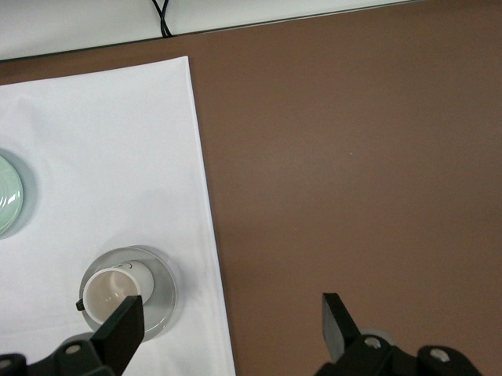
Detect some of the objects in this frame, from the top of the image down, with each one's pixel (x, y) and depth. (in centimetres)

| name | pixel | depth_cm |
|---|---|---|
| white cloth | [105, 161] | 58.9 |
| light green plate | [11, 190] | 57.8 |
| white cup | [107, 288] | 57.1 |
| gray saucer | [158, 310] | 58.1 |

